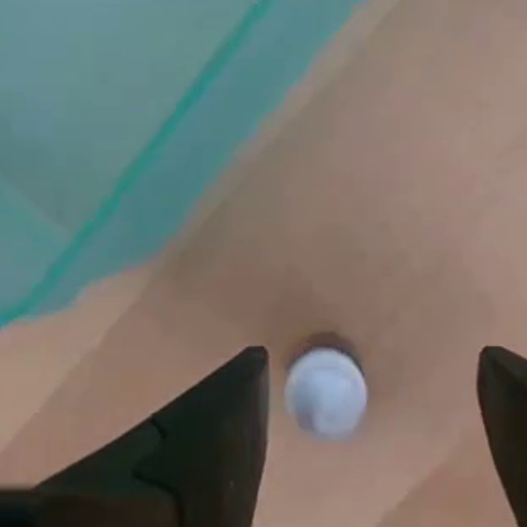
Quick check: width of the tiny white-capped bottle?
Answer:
19 mm.
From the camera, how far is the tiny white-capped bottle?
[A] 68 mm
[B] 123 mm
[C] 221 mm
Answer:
B
